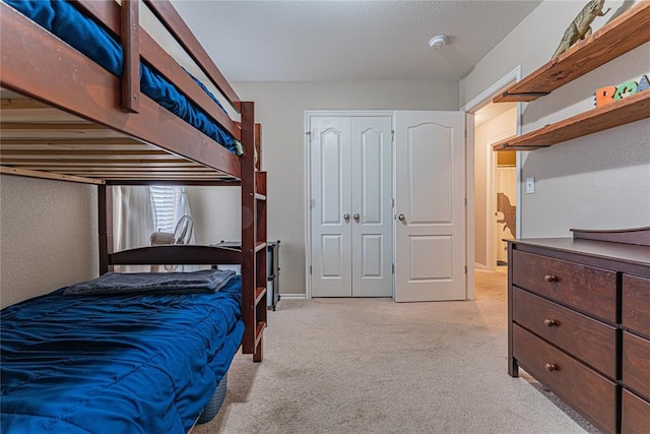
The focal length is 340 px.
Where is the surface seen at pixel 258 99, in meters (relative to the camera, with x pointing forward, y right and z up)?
(3.77, -0.74, 1.31)

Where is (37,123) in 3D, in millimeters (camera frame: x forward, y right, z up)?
(803, -684, 222)

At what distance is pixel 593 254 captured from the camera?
133 cm

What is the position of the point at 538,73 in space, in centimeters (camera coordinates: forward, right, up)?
(196, 124, 83)

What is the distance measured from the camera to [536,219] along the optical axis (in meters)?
2.39

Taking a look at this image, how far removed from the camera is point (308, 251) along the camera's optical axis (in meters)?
3.79

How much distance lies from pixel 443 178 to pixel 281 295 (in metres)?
2.19

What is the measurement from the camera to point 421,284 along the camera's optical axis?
11.9 ft

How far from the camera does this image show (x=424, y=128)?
3.63m

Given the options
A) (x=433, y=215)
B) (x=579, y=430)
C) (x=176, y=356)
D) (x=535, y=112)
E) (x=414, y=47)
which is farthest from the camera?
(x=433, y=215)

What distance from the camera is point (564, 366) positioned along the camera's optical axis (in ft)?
4.95

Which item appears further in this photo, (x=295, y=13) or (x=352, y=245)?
(x=352, y=245)

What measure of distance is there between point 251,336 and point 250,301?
7.5 inches

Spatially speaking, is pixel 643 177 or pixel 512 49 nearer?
pixel 643 177

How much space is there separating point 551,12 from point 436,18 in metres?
0.75

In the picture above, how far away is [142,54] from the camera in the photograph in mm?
825

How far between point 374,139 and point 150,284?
2.78 metres

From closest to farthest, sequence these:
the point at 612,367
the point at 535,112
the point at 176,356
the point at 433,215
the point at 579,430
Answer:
1. the point at 176,356
2. the point at 612,367
3. the point at 579,430
4. the point at 535,112
5. the point at 433,215

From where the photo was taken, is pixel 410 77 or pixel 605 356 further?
pixel 410 77

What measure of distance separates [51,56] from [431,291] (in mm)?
3614

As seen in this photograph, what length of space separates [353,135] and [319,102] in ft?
1.76

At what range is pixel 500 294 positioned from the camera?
12.8 feet

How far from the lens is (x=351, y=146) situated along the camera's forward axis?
12.4 feet
